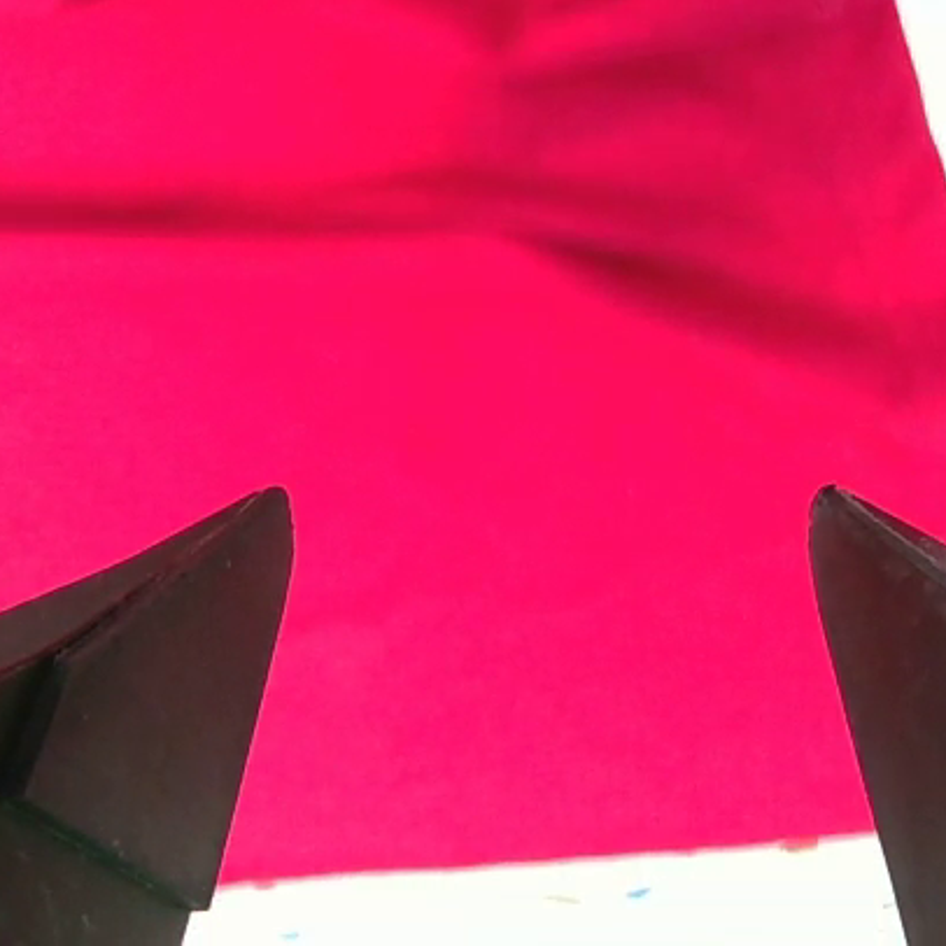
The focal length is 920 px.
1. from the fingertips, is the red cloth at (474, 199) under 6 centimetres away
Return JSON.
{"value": false}
